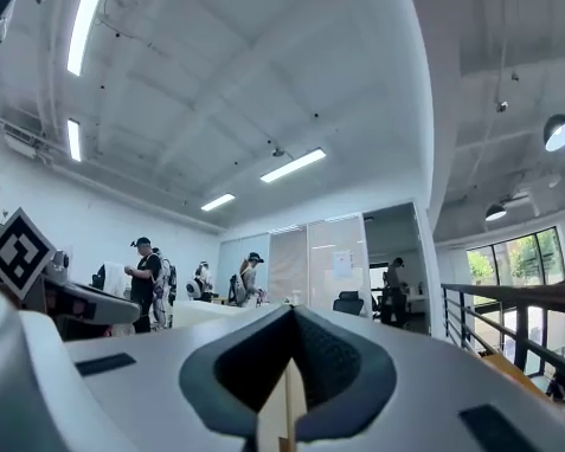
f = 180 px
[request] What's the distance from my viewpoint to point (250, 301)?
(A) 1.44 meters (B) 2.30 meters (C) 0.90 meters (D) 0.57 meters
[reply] B
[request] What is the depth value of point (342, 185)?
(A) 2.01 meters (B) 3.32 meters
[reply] B
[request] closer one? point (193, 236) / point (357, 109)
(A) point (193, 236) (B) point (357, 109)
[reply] B
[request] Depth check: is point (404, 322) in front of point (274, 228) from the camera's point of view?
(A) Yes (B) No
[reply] A
